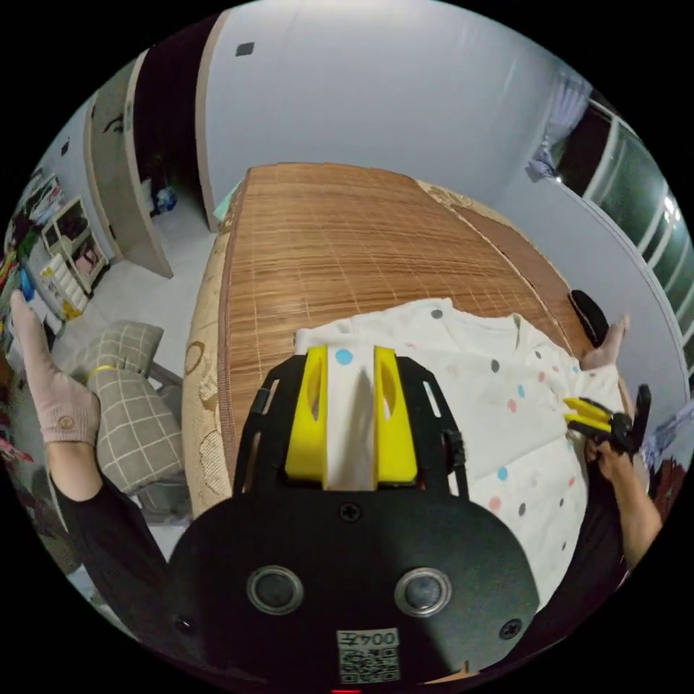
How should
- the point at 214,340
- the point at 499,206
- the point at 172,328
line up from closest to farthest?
the point at 214,340 < the point at 172,328 < the point at 499,206

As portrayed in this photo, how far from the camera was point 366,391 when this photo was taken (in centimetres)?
27.4

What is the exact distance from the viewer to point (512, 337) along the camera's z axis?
42.7cm

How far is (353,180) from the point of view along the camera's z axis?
0.827m

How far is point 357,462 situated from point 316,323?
22.1cm

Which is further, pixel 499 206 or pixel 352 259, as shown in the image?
pixel 499 206

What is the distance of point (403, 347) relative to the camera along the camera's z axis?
1.056 ft

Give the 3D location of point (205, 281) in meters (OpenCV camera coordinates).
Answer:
(-0.321, -0.161, 0.373)

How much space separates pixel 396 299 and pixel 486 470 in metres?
0.358

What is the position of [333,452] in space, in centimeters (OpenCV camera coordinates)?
(-1.8, 11.2, 21.6)

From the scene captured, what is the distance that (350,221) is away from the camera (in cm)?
55.8

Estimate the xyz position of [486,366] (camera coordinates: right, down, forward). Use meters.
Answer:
(0.269, 0.026, 0.347)

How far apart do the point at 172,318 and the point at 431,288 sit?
63.24 inches

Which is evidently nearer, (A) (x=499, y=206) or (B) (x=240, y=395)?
(B) (x=240, y=395)

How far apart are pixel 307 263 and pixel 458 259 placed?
490 millimetres

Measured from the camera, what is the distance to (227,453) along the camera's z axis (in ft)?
0.702

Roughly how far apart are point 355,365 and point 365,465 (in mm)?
137

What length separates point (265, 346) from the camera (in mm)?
298

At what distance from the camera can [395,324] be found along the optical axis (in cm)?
34.8

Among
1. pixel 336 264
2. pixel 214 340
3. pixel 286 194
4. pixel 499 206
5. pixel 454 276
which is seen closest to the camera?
pixel 214 340

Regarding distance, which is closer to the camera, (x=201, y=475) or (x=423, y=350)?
(x=201, y=475)

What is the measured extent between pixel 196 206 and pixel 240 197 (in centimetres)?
263.1

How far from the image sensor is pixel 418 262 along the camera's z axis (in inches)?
19.70
